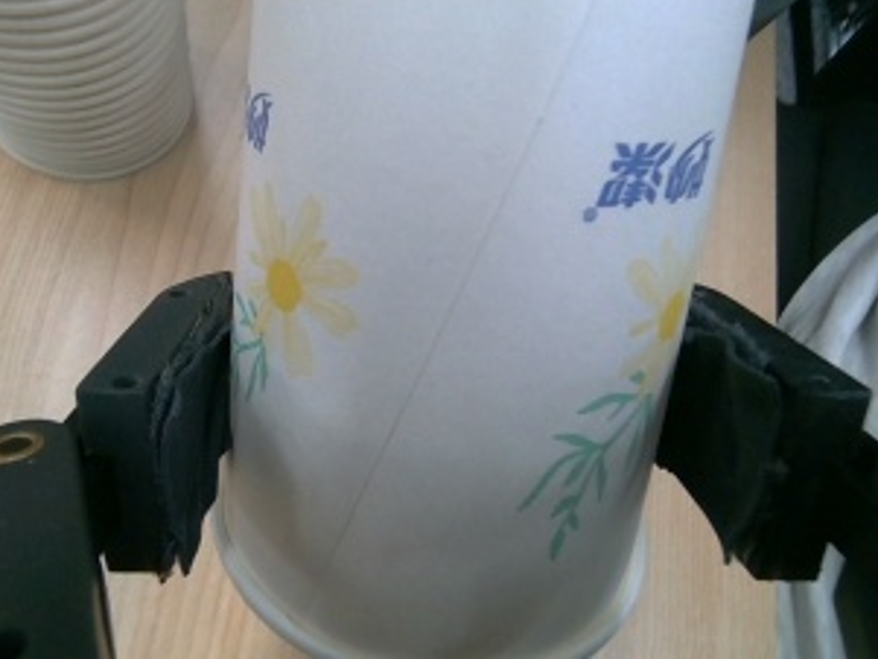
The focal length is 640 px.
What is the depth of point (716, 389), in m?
0.08
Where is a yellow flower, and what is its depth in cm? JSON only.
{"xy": [304, 272], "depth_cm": 7.1}
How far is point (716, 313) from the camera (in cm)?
8.8
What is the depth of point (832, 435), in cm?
7.0
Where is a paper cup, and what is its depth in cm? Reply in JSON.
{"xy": [488, 97], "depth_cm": 5.9}
